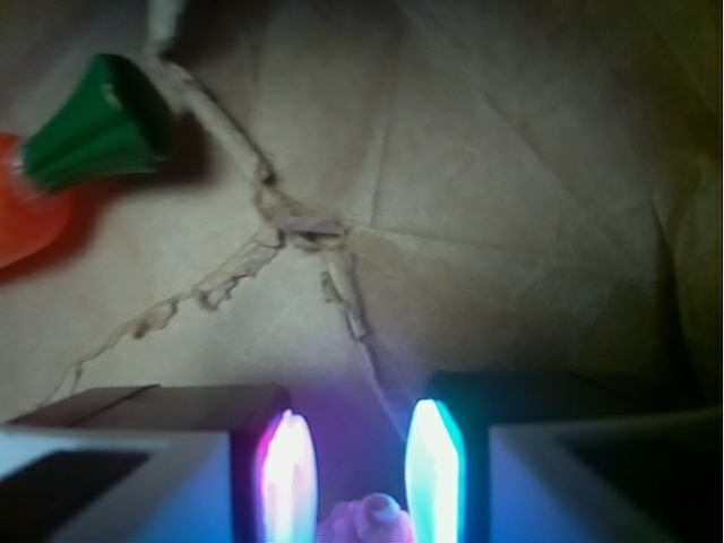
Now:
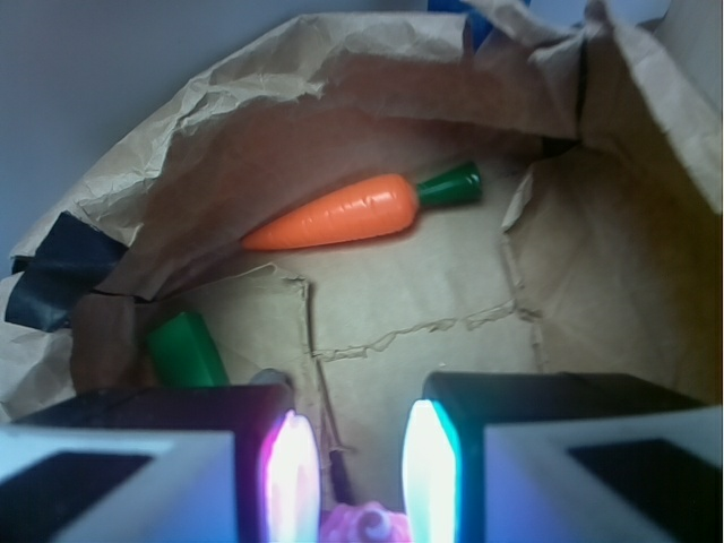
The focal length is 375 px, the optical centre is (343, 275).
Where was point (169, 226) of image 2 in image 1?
out of view
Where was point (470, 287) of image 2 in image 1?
[192, 222]
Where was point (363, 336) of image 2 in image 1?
[36, 387]
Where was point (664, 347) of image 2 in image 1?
[626, 212]
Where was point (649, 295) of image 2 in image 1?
[561, 109]
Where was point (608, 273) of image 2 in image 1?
[460, 93]
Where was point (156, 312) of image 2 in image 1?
out of view
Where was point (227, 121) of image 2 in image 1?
out of view
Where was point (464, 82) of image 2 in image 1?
out of view
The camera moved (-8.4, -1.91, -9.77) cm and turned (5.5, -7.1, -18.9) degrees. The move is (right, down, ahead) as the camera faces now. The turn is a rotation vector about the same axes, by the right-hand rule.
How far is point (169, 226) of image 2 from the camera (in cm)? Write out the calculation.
Same point in image 1: out of view, so can't triangulate
Depth ≈ 17.7 cm
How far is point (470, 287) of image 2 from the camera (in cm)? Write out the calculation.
Same point in image 1: (192, 222)
Lens distortion: small
Corrected for the turn = (192, 222) rotated by (-5.5, 7.1, 18.9) degrees = (263, 223)
Parallax in x = 263 − 470 = -207 px
Pixels from centre = 263 − 343 = -80 px
Depth = (focal length × move right − pixels from centre × move ahead) / parallax = (375 × (-8.4) − (-80) × (-9.77)) / (-207) = (-3150 − 781.6) / (-207) = -3931.6 / (-207) = 19.0 cm
